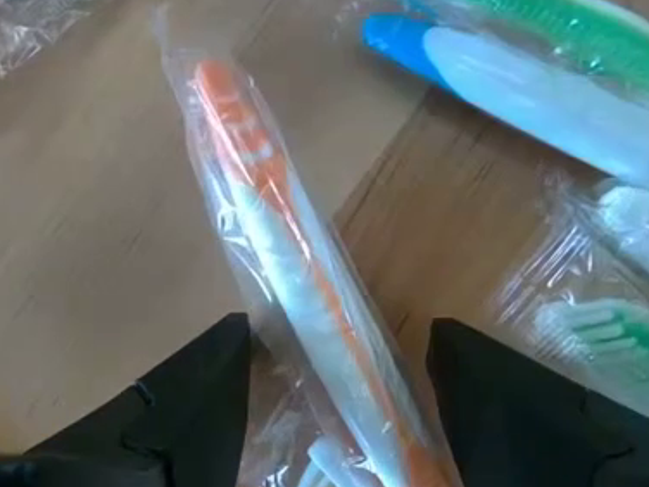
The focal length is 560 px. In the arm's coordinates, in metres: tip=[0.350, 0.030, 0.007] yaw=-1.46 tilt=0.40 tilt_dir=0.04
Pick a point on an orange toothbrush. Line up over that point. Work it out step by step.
Orange toothbrush: at (313, 309)
Going straight down, the gripper lands at: (341, 349)
Error right in the image ~ -0.006 m
Error up in the image ~ 0.008 m
Image right, in the arm's axes = (cos(yaw), sin(yaw)) = (cos(-1.46), sin(-1.46)) = (0.111, -0.994)
Image up, in the arm's axes = (-sin(yaw), cos(yaw)) = (0.994, 0.111)
Move = error right * image right + error up * image up = -0.006 * (0.111, -0.994) + 0.008 * (0.994, 0.111) = (0.007, 0.007) m
Target = tip + move = (0.350, 0.030) + (0.007, 0.007) = (0.357, 0.037) m
Distance to move = sqrt(0.007**2 + 0.007**2) = 0.010 m
Already lined up (within 0.02 m)? 0.010 < 0.02, so yes
